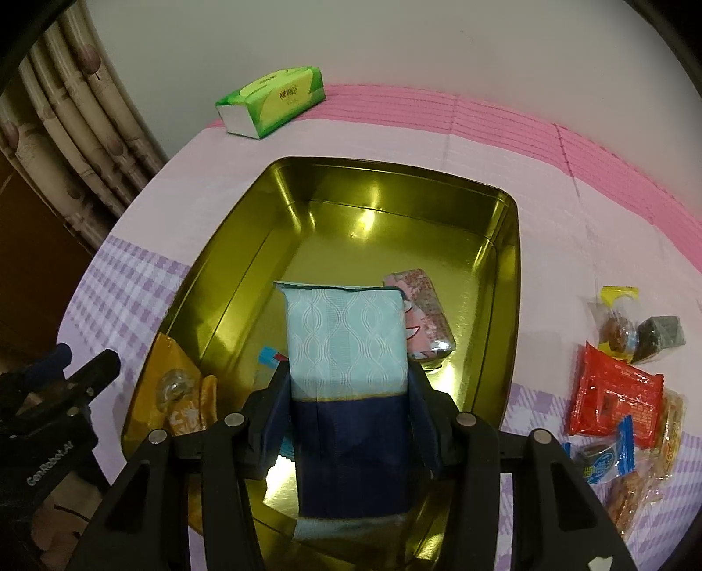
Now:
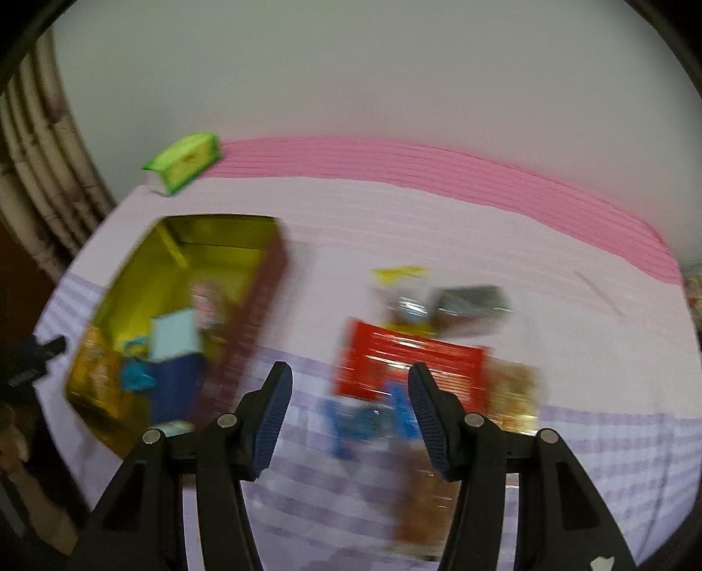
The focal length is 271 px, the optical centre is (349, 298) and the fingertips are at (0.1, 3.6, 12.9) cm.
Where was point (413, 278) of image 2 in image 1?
[631, 300]
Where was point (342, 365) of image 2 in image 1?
[576, 399]
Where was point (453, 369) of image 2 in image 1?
[646, 399]
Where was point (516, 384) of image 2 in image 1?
[676, 412]
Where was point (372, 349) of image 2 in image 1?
[607, 382]
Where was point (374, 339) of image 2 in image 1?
[607, 370]
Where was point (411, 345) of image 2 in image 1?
[627, 374]
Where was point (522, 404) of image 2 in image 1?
[677, 432]
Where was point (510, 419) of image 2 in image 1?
[671, 446]
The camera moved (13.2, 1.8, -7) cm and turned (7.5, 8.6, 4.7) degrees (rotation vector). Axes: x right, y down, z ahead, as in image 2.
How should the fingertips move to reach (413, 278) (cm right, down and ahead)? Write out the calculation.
Match in image 1: (631, 300)
Lens distortion: too large to triangulate
Depth by eye ≈ 21.4 cm
Right of the camera = (x − centre x) × depth ÷ focal length = (413 − 349) × 21.4 ÷ 271 = 5.1 cm
Down from the camera = (y − centre y) × depth ÷ focal length = (278 − 298) × 21.4 ÷ 271 = -1.6 cm
From the fingertips = (right, down, depth) − fingertips = (5.1, -1.6, 21.4) − (0.1, 3.6, 12.9) = (5.0, -5.2, 8.5) cm
Would the fingertips close on that exact spot? no
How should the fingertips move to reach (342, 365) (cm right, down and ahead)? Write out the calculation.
Match in image 1: (576, 399)
Lens distortion: too large to triangulate
Depth by eye ≈ 19.2 cm
Right of the camera ≈ -0.4 cm
Down from the camera ≈ 4.9 cm
From the fingertips = (right, down, depth) − fingertips = (-0.4, 4.9, 19.2) − (0.1, 3.6, 12.9) = (-0.5, 1.3, 6.3) cm
Would the fingertips close on that exact spot? no
